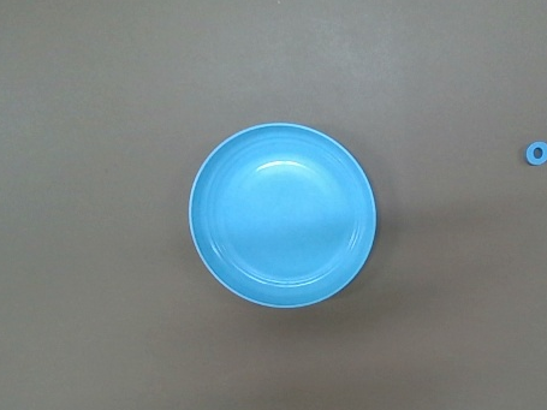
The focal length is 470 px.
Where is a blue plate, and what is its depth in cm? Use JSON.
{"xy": [284, 213], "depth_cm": 51.1}
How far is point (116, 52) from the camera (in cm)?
46.9
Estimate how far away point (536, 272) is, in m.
0.54
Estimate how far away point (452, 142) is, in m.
0.50
